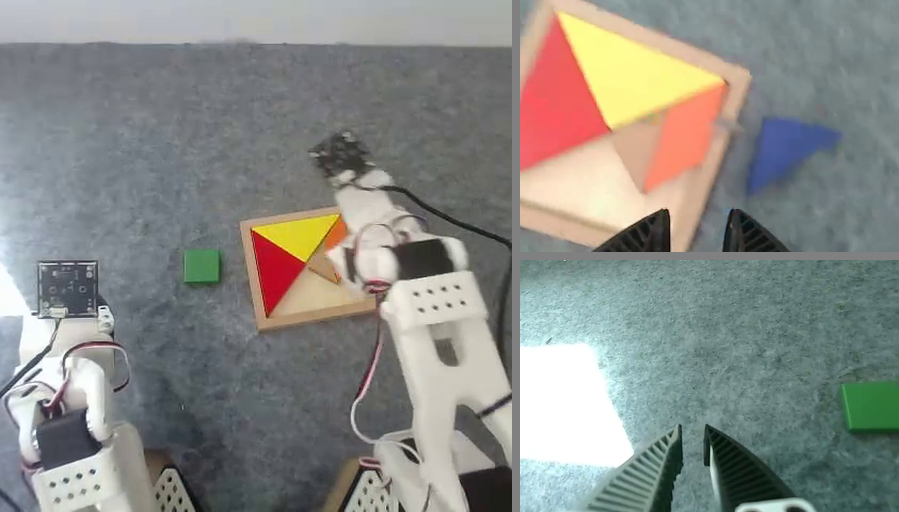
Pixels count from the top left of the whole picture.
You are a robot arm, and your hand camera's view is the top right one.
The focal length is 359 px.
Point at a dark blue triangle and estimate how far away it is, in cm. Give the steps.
Pixel: (785, 144)
Edges: (766, 117), (795, 165)
Apparent size = √((795 - 766)² + (165 - 117)²) = 56 px
True size ≈ 3.5 cm
Depth = focal length · true size / apparent size = 359 · 3.5 / 56 = 22.4 cm
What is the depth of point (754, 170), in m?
0.22
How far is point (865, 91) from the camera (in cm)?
23.8
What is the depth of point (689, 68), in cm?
21.3
